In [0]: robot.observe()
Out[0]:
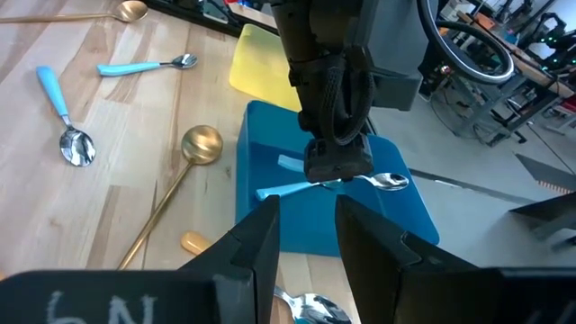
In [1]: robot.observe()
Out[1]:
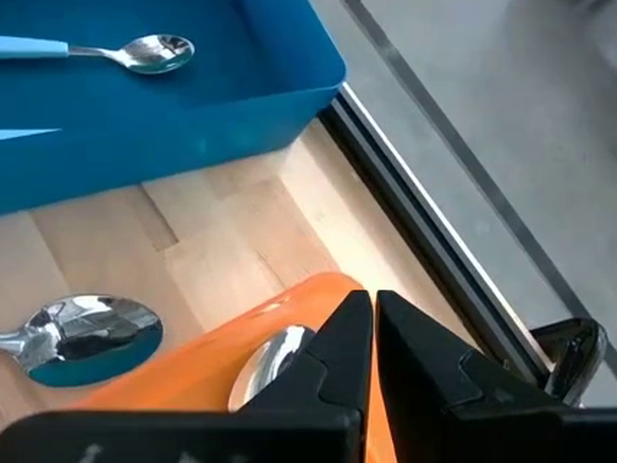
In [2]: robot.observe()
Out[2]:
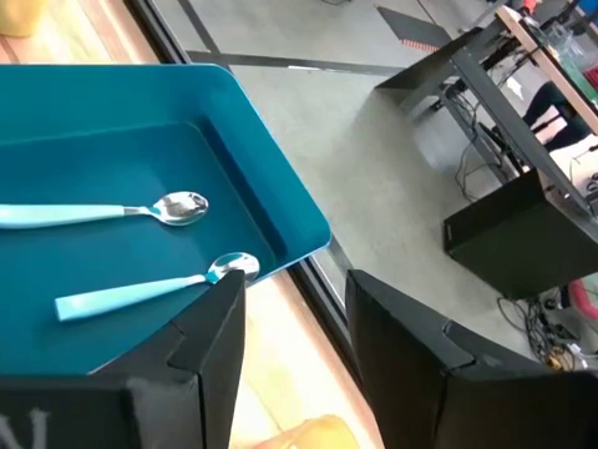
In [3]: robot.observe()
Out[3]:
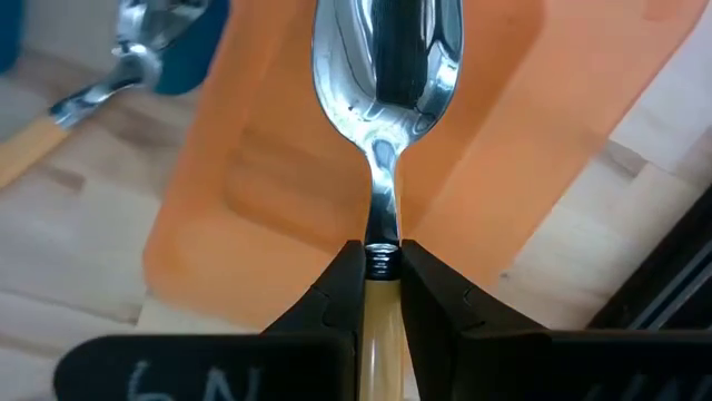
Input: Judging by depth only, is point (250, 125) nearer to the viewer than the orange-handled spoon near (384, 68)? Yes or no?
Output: No.
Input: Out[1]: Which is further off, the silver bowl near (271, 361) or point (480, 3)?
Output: Point (480, 3).
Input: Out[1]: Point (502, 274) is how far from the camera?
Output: 1.43 m.
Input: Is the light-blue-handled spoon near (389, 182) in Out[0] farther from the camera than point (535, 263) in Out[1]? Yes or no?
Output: No.
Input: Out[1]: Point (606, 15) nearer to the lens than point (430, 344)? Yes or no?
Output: No.
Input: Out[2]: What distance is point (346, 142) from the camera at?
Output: 2.25 m.
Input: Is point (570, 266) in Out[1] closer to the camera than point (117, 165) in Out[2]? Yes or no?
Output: No.
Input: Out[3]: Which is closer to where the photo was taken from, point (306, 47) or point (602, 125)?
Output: Point (306, 47).
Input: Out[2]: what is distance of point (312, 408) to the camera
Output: 0.32 m.
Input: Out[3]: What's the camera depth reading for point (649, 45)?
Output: 0.18 m.
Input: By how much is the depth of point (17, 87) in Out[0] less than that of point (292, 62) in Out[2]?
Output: 1.97 m.
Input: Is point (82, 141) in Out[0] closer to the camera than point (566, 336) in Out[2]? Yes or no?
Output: Yes.
